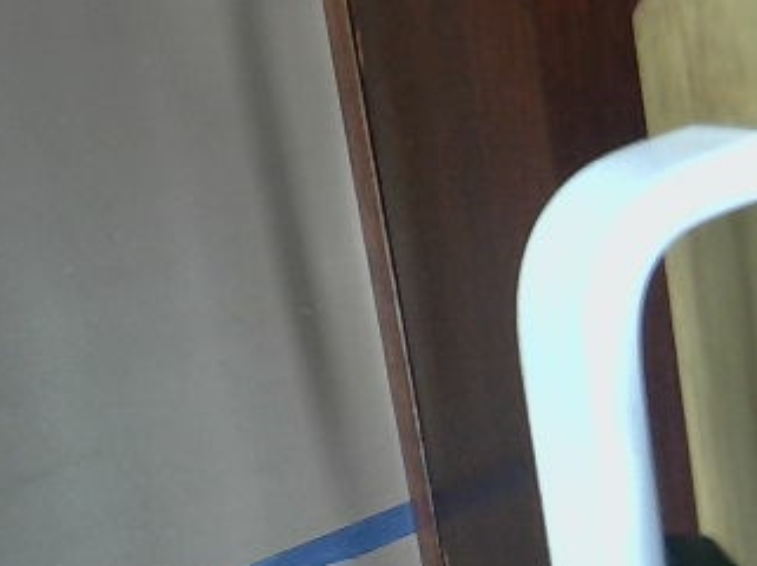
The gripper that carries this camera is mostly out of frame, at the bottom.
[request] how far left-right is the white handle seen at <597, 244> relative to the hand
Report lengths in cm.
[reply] Right: 3 cm
